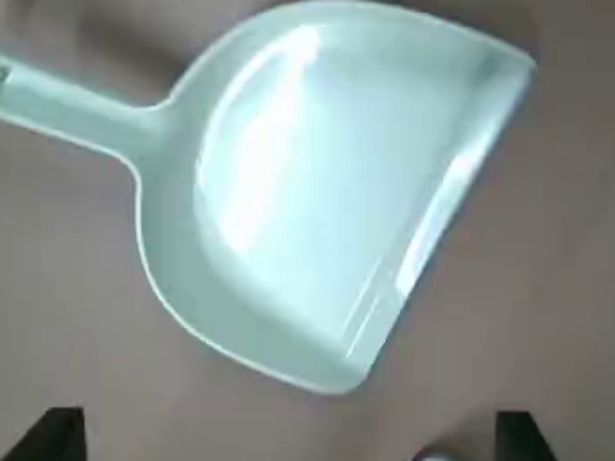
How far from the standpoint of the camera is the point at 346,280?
17.22 inches

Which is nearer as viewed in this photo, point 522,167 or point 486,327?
point 522,167

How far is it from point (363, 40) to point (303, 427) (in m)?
0.261

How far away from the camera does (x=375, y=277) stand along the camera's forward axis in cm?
43.3

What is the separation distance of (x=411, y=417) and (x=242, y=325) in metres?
0.130

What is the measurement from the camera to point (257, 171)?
42.0cm

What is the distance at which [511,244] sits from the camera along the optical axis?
0.418 m

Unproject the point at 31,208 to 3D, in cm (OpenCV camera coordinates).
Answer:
(-17.5, -1.4, 44.6)

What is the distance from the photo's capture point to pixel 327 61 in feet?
1.285

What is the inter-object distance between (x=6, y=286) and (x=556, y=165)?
0.359 m

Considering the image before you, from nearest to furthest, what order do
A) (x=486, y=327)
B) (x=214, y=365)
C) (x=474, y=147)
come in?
(x=474, y=147) < (x=486, y=327) < (x=214, y=365)

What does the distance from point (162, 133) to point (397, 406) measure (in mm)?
235

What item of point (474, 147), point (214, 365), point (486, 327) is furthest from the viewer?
point (214, 365)

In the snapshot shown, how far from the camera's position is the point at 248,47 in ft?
1.279

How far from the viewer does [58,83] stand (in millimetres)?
346

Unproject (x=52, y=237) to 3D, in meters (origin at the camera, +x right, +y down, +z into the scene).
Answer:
(-0.163, 0.004, 0.452)

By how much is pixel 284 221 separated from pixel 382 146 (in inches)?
3.02

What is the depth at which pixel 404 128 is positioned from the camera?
1.311 feet

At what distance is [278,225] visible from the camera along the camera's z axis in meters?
0.430

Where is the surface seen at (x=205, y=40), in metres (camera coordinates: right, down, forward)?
(-0.058, -0.109, 0.397)

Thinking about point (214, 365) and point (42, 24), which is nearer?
point (42, 24)

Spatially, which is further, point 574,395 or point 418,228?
point 574,395

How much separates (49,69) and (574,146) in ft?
1.022
